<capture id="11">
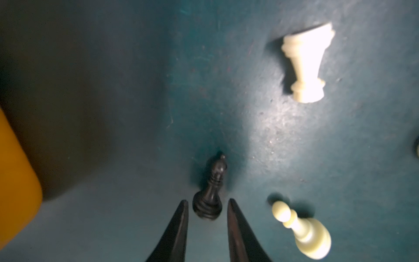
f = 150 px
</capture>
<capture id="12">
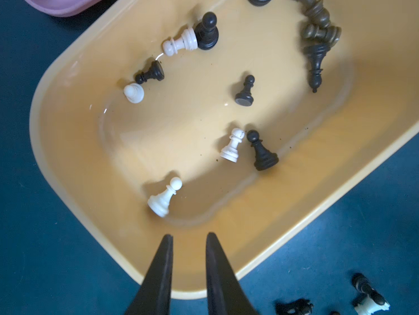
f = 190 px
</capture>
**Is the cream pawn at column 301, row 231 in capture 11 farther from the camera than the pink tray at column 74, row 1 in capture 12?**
Nope.

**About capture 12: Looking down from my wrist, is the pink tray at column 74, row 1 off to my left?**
Yep.

